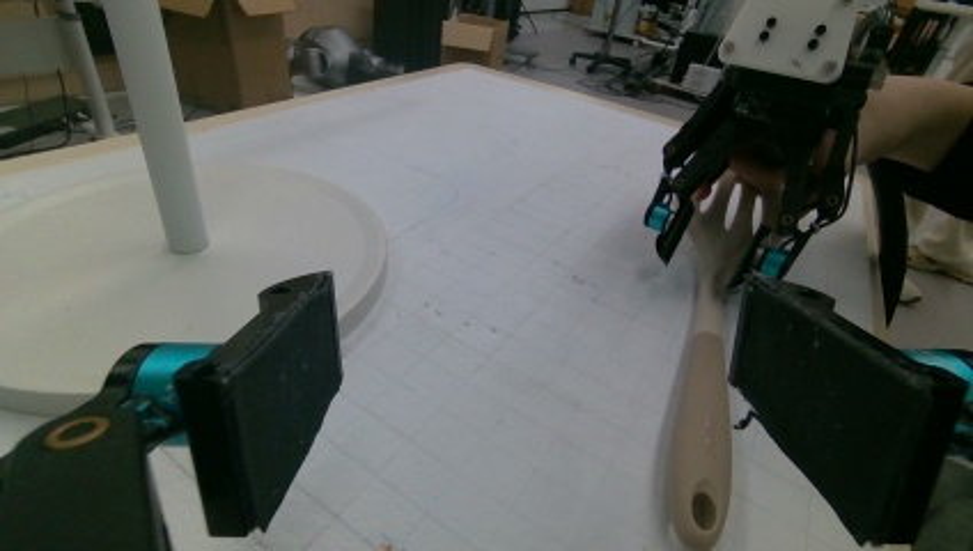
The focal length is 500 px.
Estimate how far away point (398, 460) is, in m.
0.189
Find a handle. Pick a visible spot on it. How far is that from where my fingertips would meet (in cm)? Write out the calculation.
Where the fingertips would meet: at (529, 308), depth ≈ 11.4 cm
Handle: at (698, 476), depth ≈ 18.2 cm
Ahead = object depth − fingertip depth = 18.2 − 11.4 = 6.8 cm
Right of the fingertips ≈ 6.8 cm
Down from the fingertips ≈ 6.6 cm
Total distance = √(ahead² + right² + down²) = √(6.8² + 6.8² + 6.6²) = 11.7 cm
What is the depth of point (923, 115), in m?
0.326
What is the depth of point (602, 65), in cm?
374.1
